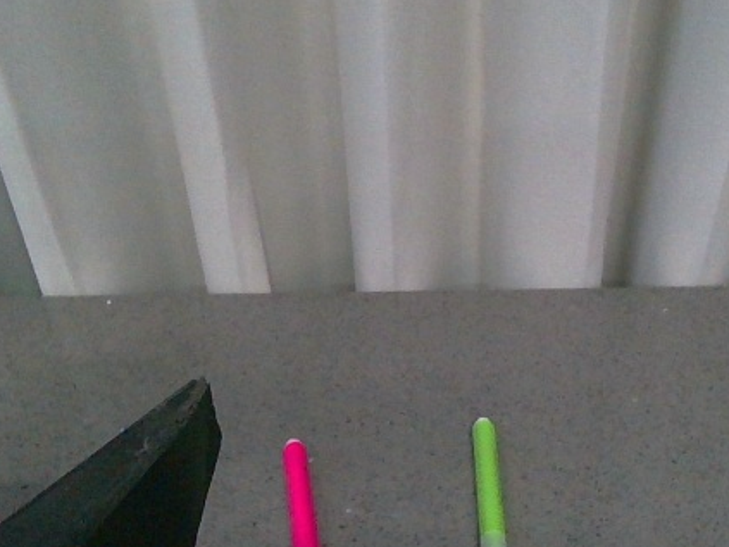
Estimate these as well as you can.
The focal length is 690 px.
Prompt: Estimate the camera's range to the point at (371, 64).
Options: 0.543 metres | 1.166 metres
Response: 0.543 metres

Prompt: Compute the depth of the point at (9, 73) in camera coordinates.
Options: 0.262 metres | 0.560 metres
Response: 0.560 metres

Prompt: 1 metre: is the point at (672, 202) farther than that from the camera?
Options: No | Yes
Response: No

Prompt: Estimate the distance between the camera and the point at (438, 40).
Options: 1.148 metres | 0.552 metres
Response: 0.552 metres

